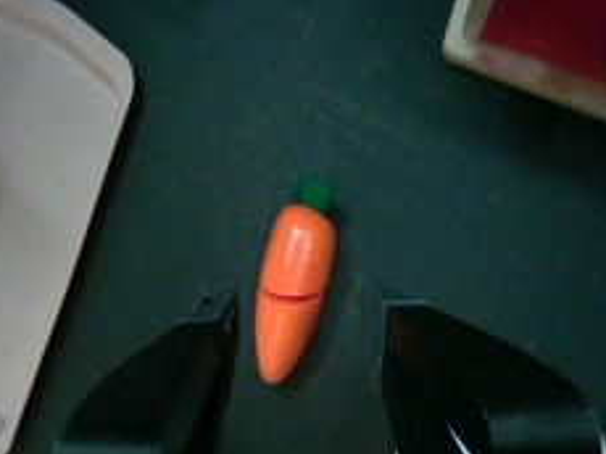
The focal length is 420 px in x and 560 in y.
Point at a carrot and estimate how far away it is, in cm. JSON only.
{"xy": [301, 246], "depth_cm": 21.5}
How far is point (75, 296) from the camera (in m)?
0.29
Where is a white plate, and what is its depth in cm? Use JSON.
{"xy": [35, 104], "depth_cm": 30.3}
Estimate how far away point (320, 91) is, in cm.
25.3
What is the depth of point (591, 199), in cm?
21.2
